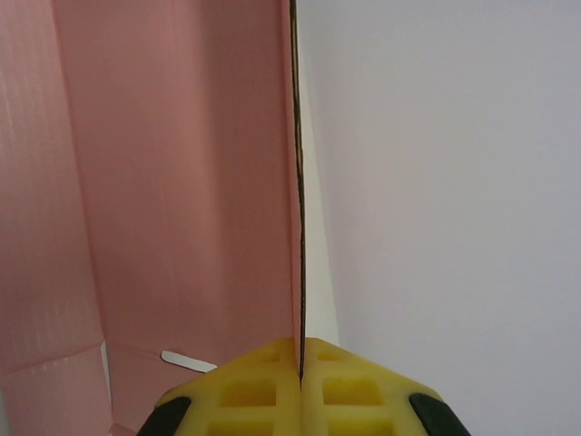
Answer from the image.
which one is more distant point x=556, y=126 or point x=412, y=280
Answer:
point x=412, y=280
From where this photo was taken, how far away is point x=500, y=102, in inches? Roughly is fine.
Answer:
15
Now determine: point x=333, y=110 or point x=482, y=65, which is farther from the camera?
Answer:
point x=333, y=110
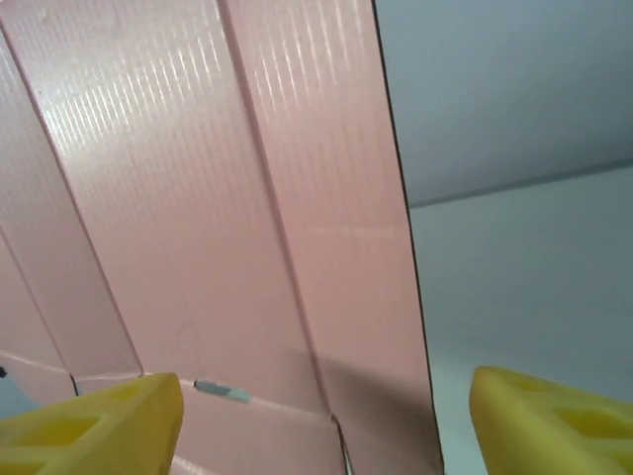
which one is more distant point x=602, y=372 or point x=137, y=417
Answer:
point x=602, y=372
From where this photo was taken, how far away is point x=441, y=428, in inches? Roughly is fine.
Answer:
15
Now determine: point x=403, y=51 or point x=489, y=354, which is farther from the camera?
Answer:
point x=403, y=51
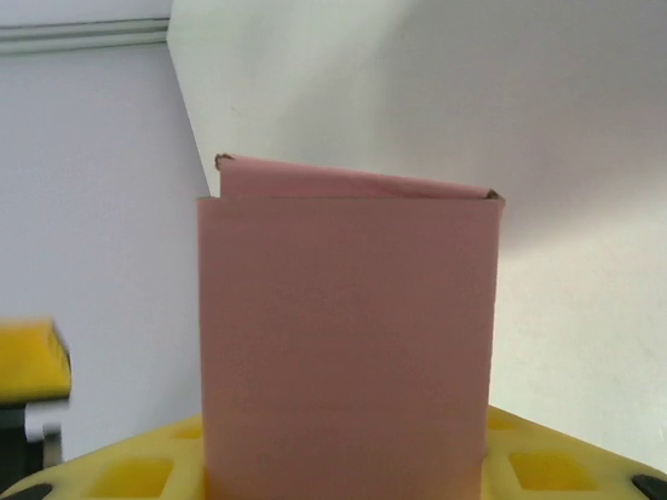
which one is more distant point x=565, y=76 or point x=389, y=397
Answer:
point x=565, y=76
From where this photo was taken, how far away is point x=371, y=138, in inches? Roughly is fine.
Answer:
11
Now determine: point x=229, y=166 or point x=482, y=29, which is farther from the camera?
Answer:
point x=482, y=29
